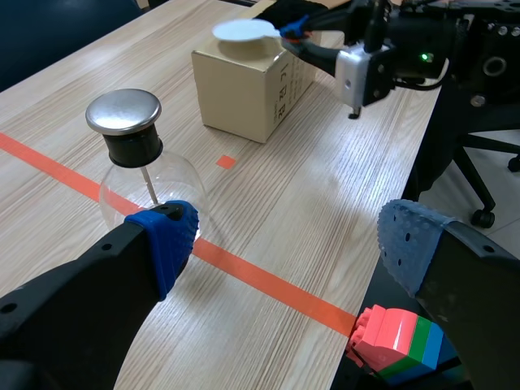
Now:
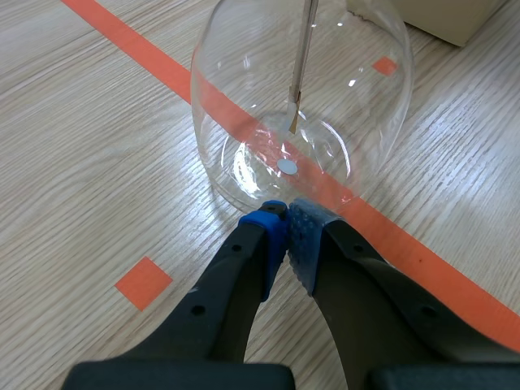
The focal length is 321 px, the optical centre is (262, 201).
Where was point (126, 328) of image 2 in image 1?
hidden
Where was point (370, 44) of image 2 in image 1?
[213, 150]
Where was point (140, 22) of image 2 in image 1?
[71, 161]
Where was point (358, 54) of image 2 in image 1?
[206, 157]
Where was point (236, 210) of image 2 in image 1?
hidden
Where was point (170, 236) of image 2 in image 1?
hidden
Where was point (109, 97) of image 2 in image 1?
[57, 213]
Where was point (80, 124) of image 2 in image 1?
[42, 233]
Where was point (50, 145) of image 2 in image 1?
[24, 250]
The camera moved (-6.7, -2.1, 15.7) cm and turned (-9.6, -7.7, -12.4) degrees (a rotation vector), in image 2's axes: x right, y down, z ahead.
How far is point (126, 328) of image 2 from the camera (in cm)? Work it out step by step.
Same point in image 1: hidden, so can't triangulate
Depth by eye ≈ 14.5 cm
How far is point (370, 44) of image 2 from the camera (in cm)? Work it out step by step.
Same point in image 1: (213, 150)
Lens distortion: small
Corrected for the turn = (213, 150) rotated by (9.6, 7.7, 12.4) degrees = (274, 89)
Parallax in x = 274 - 370 = -96 px
Pixels from centre = 274 - 262 = 12 px
Depth = (focal length · move right - pixels from centre · move ahead) / parallax = (321 · (-6.7) - 12 · 15.7) / (-96) = (-2150.7 - 188.4) / (-96) = -2339.1 / (-96) = 24.4 cm
